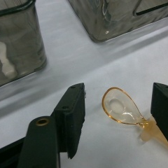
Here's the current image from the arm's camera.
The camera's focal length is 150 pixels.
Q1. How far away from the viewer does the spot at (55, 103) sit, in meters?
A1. Approx. 0.139 m

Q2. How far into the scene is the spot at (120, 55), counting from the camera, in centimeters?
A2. Approx. 16.2 cm

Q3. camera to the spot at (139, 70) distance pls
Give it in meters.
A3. Approx. 0.159 m

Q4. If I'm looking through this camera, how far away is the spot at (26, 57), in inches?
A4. Approx. 4.6 in

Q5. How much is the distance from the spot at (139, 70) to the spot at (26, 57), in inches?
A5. Approx. 4.3 in

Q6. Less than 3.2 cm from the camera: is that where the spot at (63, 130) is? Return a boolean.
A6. False

